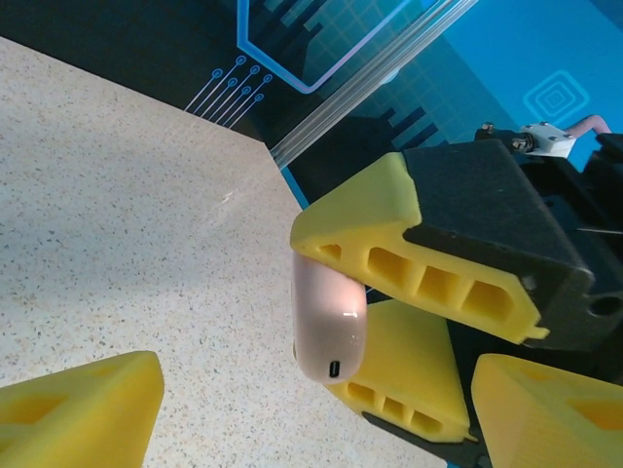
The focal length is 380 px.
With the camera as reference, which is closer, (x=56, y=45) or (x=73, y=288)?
(x=73, y=288)

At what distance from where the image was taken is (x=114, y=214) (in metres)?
0.384

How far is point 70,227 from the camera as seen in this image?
0.337 m

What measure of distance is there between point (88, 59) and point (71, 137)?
0.472 ft

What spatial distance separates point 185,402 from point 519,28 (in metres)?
0.766

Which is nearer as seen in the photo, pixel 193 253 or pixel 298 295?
pixel 298 295

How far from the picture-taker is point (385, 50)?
2.436 ft

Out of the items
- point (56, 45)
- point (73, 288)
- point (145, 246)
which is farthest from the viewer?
point (56, 45)

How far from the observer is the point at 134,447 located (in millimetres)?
89

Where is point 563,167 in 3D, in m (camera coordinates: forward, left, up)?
(0.110, -0.074, 0.019)

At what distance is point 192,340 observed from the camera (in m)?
0.370

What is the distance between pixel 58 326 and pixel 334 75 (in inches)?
25.41

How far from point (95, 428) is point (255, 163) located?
27.05 inches

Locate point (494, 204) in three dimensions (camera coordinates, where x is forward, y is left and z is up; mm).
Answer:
(86, -42, 7)

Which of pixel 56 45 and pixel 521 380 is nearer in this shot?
pixel 521 380

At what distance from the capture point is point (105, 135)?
0.445 metres

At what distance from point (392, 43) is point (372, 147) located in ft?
0.664

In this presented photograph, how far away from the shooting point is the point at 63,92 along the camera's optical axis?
16.94 inches

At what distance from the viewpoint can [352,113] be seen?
0.807m

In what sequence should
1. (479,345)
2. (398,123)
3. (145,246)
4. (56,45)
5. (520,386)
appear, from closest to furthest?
(520,386) < (479,345) < (145,246) < (56,45) < (398,123)

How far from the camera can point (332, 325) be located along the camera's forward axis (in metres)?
0.101

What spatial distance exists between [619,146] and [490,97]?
2.136ft

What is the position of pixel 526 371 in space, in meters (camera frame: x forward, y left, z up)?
(0.078, -0.045, -0.029)
